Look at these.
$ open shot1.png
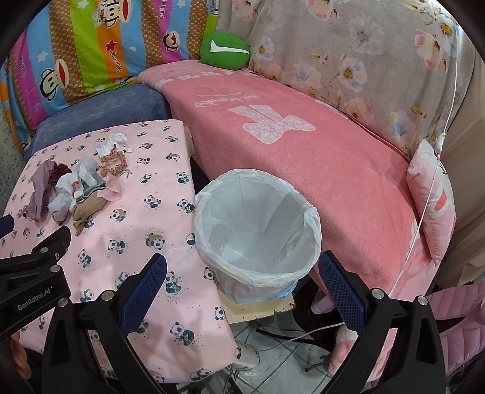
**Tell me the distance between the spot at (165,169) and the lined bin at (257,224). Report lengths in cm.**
28.5 centimeters

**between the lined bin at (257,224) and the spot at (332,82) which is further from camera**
The spot at (332,82)

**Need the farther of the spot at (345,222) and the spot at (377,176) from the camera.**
The spot at (377,176)

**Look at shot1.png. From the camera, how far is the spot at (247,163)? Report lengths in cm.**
47.4 centimeters

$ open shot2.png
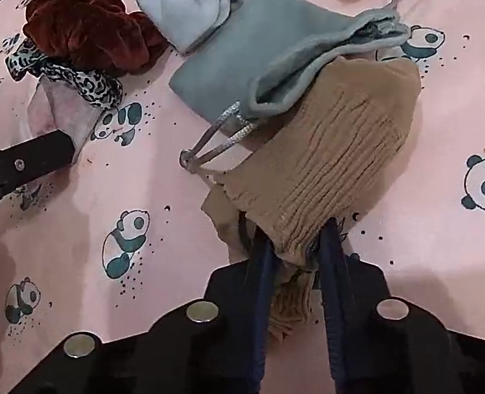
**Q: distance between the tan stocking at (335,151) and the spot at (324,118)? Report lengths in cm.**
1.0 centimeters

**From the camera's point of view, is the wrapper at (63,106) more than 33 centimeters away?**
No

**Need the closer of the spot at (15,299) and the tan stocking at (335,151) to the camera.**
The tan stocking at (335,151)

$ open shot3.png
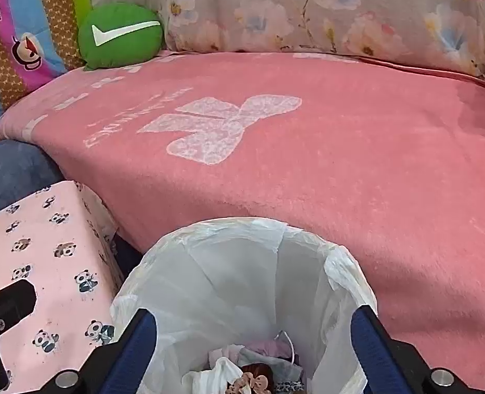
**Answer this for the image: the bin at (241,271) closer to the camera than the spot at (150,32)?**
Yes

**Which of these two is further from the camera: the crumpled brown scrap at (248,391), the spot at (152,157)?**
The spot at (152,157)

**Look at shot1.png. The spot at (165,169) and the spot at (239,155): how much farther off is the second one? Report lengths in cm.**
8.4 centimeters

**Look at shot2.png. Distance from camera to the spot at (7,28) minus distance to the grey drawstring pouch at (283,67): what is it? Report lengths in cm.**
21.2 centimeters

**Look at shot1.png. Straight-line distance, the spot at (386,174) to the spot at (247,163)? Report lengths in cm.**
47.5 centimeters

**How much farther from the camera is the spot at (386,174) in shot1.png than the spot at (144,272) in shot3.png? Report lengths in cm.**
17.3 centimeters

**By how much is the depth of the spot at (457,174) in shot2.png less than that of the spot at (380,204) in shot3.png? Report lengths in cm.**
21.3 centimeters

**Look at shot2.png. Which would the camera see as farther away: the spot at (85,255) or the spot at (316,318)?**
The spot at (85,255)

